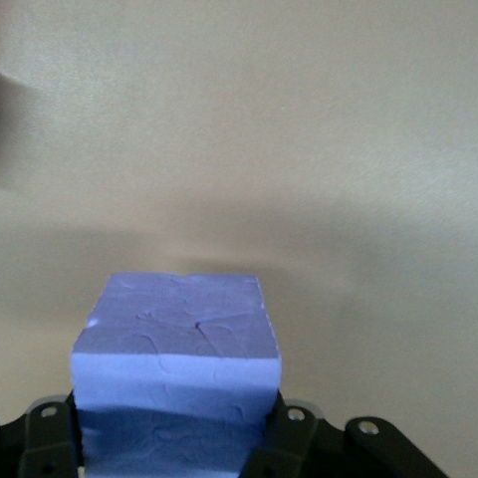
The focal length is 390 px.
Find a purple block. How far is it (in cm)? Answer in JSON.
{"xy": [176, 367], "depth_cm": 10.9}
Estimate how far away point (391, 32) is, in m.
0.221
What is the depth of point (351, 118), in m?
0.231
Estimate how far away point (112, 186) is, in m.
0.237
